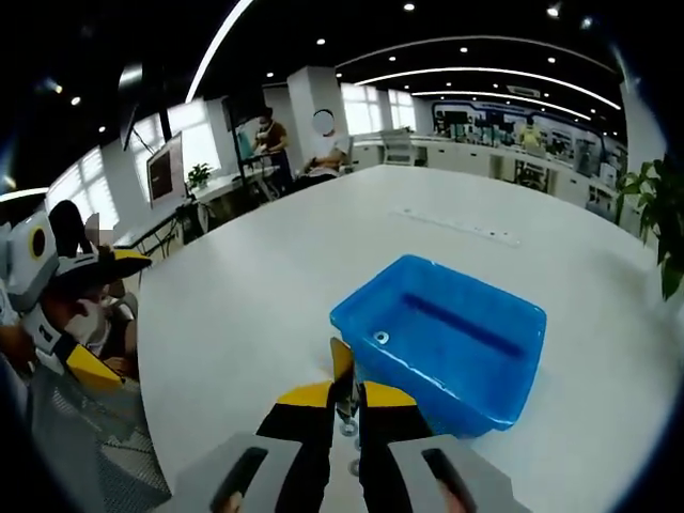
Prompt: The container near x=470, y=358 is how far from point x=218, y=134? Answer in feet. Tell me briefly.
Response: Roughly 14.6 feet in a straight line.

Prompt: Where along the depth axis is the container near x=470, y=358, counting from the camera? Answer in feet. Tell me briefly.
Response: Around 0.6 feet.

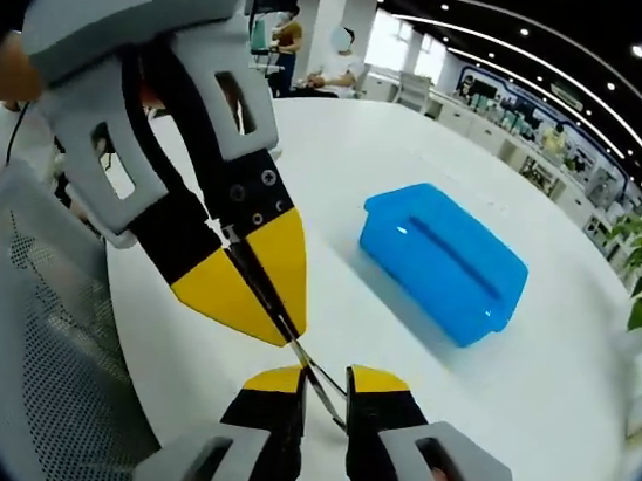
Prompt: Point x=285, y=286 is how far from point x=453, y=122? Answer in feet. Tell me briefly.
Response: Roughly 9.1 feet in a straight line.

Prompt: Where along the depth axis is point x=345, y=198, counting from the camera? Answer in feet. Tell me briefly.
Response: Around 1.0 feet.

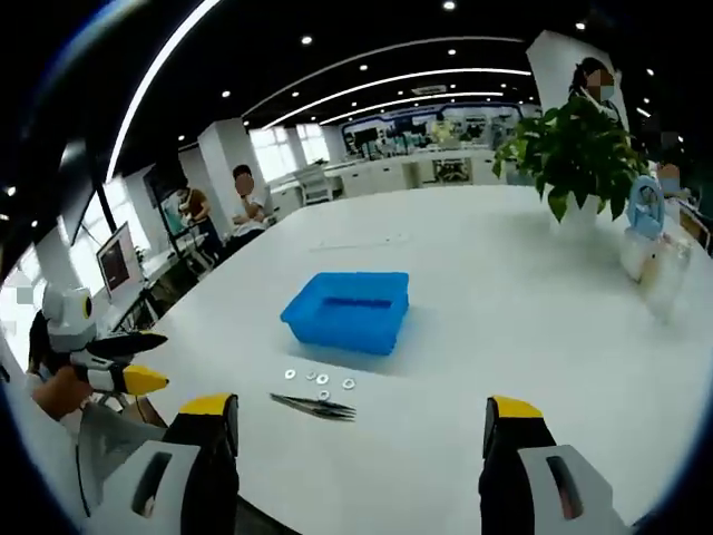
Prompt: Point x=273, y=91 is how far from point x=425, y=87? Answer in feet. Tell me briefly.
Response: Roughly 9.7 feet in a straight line.

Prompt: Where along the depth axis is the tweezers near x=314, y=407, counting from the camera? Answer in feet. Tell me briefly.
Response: Around 0.8 feet.

